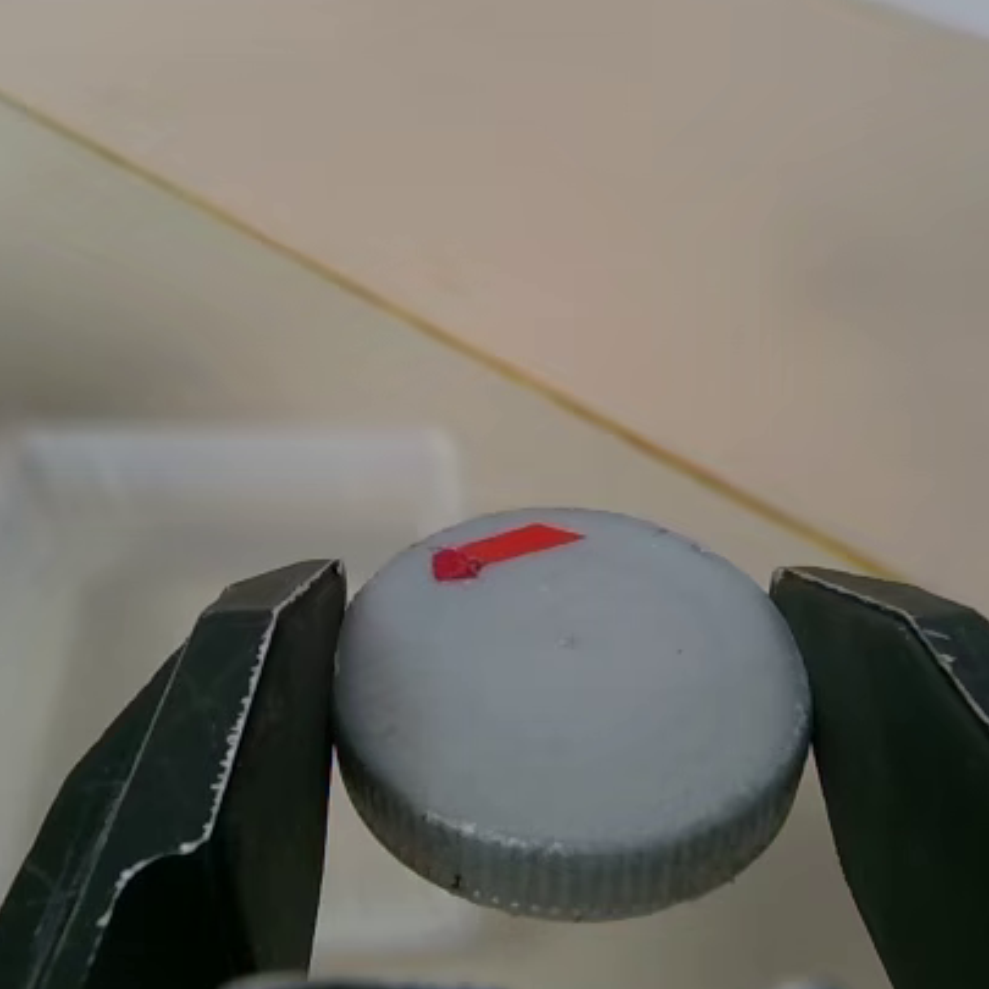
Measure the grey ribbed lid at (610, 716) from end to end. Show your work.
Physical size ~ 4.2 cm
Endpoints: (338, 692), (807, 735)
Size in the image = sqrt((807 - 338)**2 + (735 - 692)**2) = 471 px
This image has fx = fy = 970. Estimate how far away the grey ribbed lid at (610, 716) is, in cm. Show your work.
Distance from the camera = focal length * physical size / size in the image = 970 * 4.2 / 471 = 8.6 cm
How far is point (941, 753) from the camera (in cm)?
6.9
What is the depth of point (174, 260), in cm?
32.9
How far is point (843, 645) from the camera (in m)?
0.086
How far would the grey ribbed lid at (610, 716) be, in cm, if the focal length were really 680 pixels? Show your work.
Distance from the camera = focal length * physical size / size in the image = 680 * 4.2 / 471 = 6.1 cm
